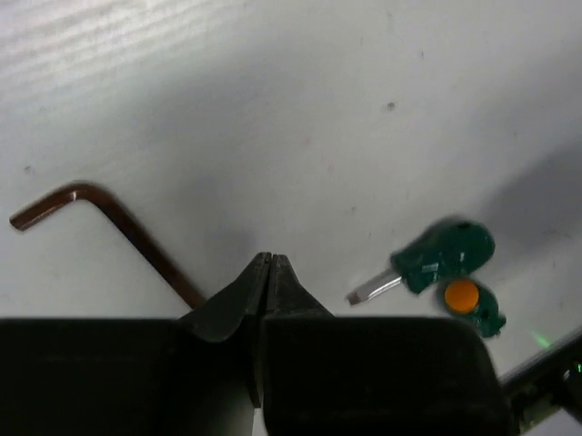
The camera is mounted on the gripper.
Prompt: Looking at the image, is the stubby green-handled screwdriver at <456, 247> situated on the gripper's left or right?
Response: From what I can see, right.

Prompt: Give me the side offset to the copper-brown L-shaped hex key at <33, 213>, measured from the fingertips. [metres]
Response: For the copper-brown L-shaped hex key at <33, 213>: 0.108 m left.

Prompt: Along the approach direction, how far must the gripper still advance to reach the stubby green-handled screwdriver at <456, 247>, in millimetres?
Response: Estimated 45 mm.

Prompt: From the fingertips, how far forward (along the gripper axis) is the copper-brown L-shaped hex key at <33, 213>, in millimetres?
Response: 21 mm.

